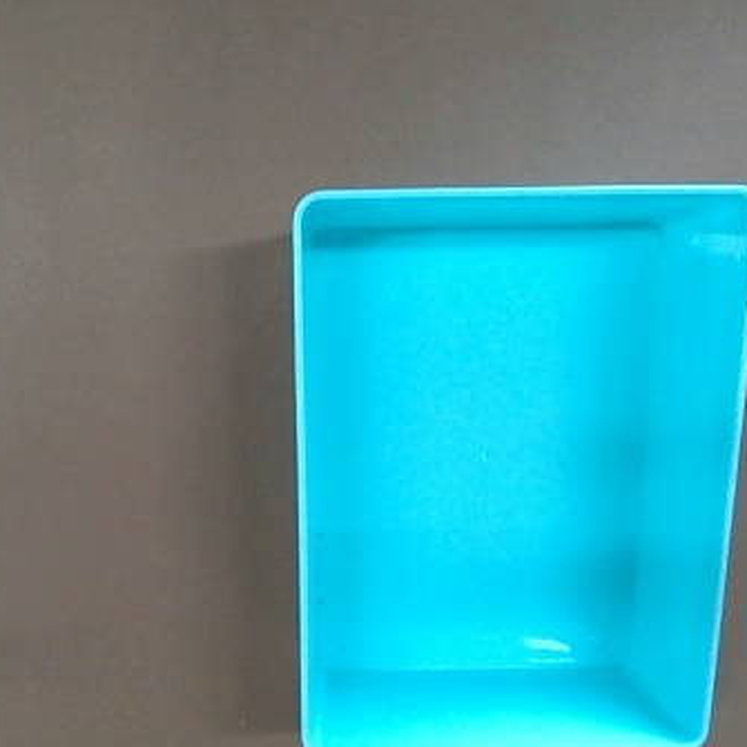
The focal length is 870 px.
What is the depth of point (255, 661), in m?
0.60
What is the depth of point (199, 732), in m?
0.61
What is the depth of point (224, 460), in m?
0.57
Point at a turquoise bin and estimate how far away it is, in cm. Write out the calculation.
Position in the image: (522, 357)
Endpoints: (299, 474), (736, 469)
Apparent size = sqrt((736 - 299)**2 + (474 - 469)**2) = 437 px
True size ~ 25.8 cm
Distance = focal length * true size / apparent size = 870 * 25.8 / 437 = 51.4 cm
